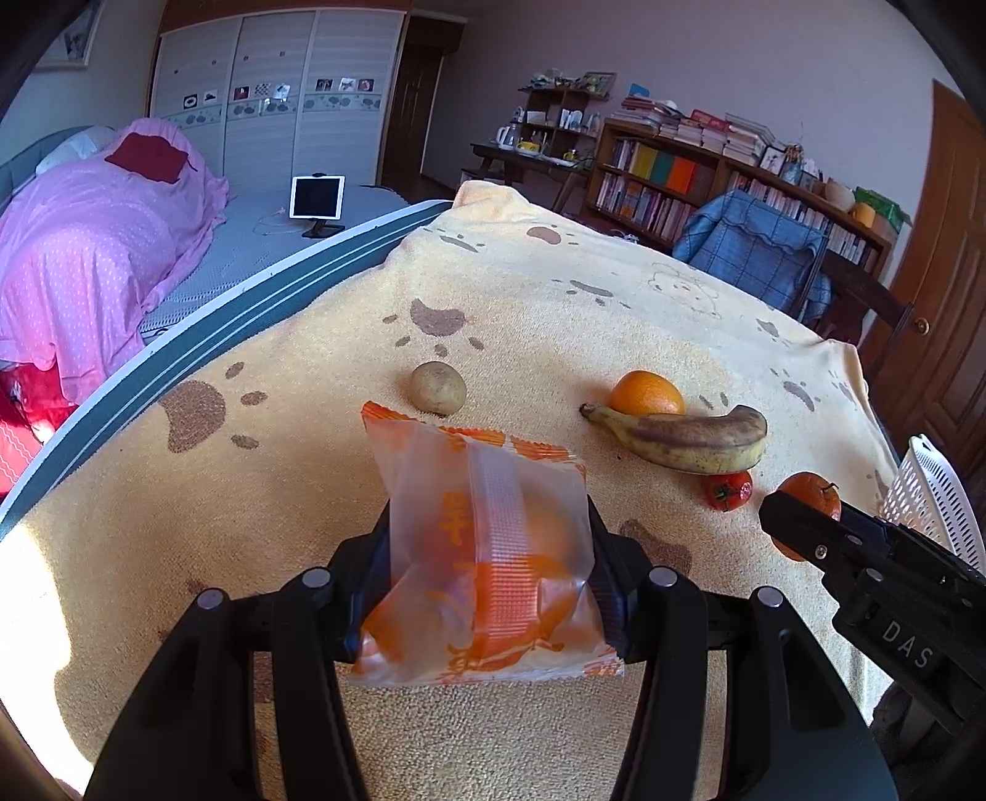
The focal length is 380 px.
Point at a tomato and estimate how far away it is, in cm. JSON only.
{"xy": [729, 490], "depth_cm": 16.6}
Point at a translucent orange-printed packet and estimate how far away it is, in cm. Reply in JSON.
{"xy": [484, 554], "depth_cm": 7.6}
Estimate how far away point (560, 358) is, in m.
0.247
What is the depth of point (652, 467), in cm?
19.3
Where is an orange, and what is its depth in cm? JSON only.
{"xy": [649, 393], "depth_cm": 19.0}
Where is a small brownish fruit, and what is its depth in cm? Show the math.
Location: (438, 387)
Endpoints: (408, 380), (466, 395)
Apparent span = sqrt((466 - 408)^2 + (395 - 380)^2) = 60 px
True span ≈ 2.9 cm
Depth = focal length * true span / apparent span = 380 * 2.9 / 60 = 18.4 cm
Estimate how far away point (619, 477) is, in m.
0.184
